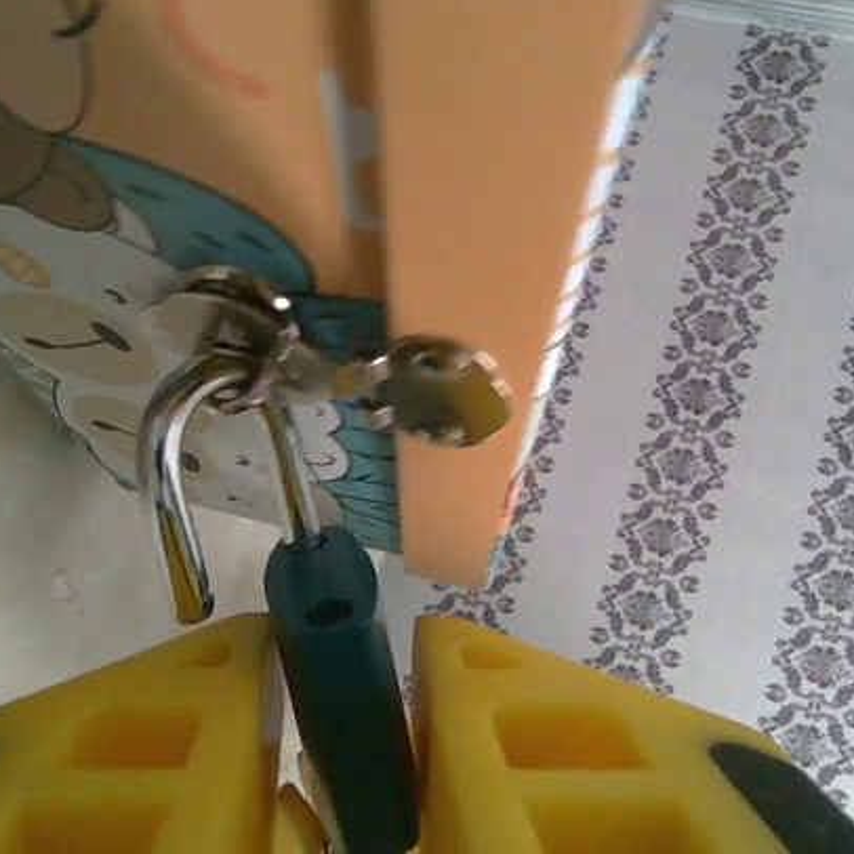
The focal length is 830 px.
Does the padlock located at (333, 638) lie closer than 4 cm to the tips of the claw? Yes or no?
Yes.
